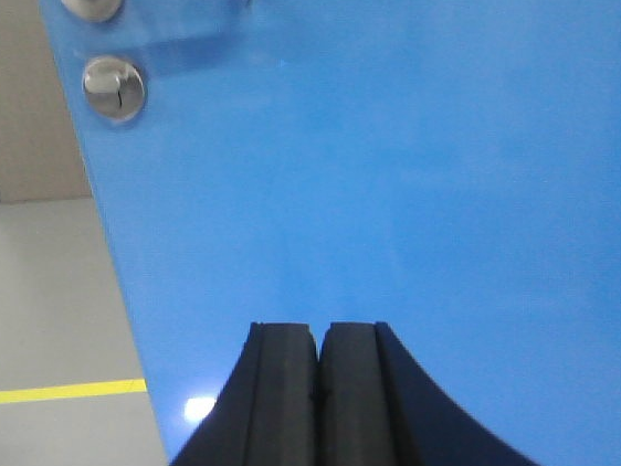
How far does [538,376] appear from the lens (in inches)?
22.90

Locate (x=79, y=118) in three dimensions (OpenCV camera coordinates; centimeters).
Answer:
(-19.6, -9.7, 46.6)

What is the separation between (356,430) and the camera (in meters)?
0.087

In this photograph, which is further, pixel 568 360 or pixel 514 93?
pixel 568 360

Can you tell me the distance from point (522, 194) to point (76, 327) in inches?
74.31

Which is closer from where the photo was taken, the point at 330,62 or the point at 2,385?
the point at 330,62

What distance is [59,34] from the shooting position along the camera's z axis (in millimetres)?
438

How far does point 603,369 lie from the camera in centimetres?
57.8

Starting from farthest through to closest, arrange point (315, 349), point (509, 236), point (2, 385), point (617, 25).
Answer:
1. point (2, 385)
2. point (509, 236)
3. point (617, 25)
4. point (315, 349)

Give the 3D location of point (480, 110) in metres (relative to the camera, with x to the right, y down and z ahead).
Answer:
(0.145, -0.104, 0.463)

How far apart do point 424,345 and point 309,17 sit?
1.110 feet

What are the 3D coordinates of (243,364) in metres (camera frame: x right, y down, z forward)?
(-0.012, 0.024, 0.100)

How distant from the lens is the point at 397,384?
0.305ft

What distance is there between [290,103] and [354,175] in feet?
0.281

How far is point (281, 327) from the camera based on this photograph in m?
0.110

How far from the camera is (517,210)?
0.501 meters

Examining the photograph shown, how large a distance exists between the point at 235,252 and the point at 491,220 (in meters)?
0.241

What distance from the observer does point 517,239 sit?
0.513 meters

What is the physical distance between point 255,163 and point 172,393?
276 millimetres

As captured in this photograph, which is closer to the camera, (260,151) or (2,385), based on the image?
(260,151)

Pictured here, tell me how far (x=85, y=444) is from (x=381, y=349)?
5.209 ft

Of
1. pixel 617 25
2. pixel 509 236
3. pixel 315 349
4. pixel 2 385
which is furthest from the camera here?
pixel 2 385

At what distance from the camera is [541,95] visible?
45.8 cm
